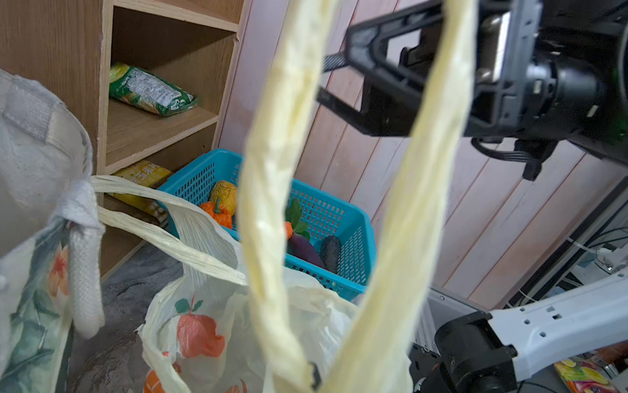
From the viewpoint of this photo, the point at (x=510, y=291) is 28 inches away.
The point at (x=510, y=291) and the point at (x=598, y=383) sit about 8 inches from each other.
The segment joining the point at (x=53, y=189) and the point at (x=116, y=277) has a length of 8 inches.
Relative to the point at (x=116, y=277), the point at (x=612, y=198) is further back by 7 inches.
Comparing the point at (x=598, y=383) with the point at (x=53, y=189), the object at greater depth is the point at (x=598, y=383).
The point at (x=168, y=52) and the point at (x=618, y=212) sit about 34 inches from each other.
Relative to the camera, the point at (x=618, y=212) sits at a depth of 22 inches.
